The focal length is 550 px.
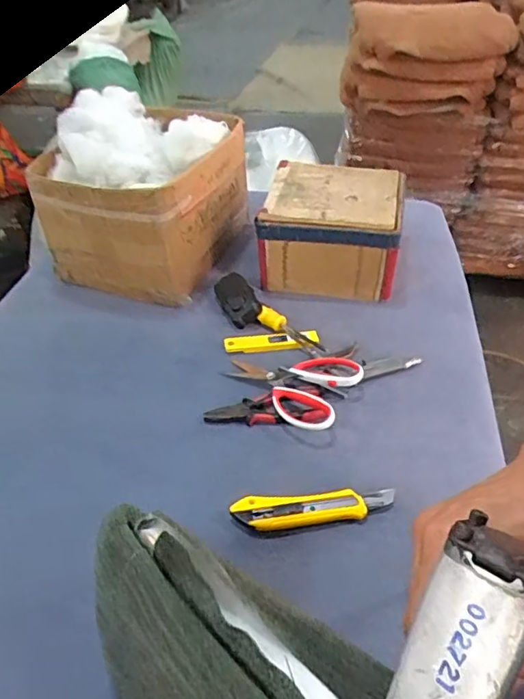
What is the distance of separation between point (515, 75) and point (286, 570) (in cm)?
153.0

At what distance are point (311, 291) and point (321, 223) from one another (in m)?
0.118

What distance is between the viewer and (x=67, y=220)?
0.846 metres

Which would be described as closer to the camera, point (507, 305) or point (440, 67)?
point (440, 67)

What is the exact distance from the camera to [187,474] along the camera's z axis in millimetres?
622

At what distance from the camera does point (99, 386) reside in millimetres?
732

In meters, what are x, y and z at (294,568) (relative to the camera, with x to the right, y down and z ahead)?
(0.032, 0.215, 0.542)

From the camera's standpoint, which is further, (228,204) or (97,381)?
(228,204)

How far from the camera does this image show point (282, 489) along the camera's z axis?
0.597 metres

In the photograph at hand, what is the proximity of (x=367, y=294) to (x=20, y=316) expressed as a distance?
55.3 centimetres

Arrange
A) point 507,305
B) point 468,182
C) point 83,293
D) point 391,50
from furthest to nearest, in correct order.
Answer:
point 507,305
point 468,182
point 391,50
point 83,293

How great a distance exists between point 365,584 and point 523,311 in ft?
5.911

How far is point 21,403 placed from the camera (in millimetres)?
727

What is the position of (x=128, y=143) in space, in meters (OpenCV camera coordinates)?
(-0.228, -0.352, 0.938)

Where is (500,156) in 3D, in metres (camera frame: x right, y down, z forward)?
(0.766, -0.621, 1.766)

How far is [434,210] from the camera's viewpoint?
3.477 ft

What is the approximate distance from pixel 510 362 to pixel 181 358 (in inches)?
54.17

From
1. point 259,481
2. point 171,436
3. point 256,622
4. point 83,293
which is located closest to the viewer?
point 256,622

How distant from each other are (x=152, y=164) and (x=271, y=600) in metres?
0.678

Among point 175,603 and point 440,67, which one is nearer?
point 175,603

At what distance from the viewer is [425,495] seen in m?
0.596

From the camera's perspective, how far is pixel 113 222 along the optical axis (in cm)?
79.7

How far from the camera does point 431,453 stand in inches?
24.85
